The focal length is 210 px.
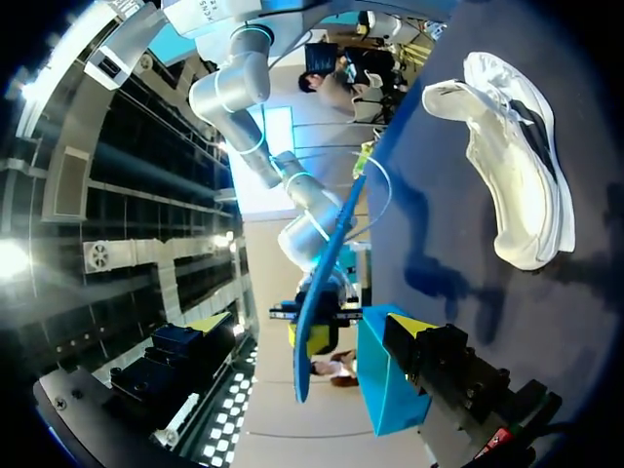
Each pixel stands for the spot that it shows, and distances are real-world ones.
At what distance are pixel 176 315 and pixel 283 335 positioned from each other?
3.20 m

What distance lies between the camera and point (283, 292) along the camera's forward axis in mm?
2575

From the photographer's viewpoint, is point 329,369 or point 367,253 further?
point 329,369

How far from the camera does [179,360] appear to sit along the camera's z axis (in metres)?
0.05

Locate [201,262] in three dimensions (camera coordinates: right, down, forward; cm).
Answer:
(-302.6, 66.0, 514.2)

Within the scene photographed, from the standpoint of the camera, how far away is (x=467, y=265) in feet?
0.99

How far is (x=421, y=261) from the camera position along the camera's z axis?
1.627ft

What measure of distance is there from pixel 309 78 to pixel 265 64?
5.880 ft

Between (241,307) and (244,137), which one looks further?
(241,307)

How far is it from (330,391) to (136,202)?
4.70m

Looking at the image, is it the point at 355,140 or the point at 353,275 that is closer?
the point at 353,275

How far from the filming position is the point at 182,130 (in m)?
4.19

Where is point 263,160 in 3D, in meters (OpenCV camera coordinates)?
(-0.129, -0.217, 0.531)

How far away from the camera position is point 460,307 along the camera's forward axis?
0.31 meters

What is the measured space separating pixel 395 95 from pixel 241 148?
6.206 feet

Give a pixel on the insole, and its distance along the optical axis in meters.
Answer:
(309, 317), 0.177 meters

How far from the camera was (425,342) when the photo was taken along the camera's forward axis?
0.207ft

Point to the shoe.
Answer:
[512, 166]

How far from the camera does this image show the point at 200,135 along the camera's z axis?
4.91 meters
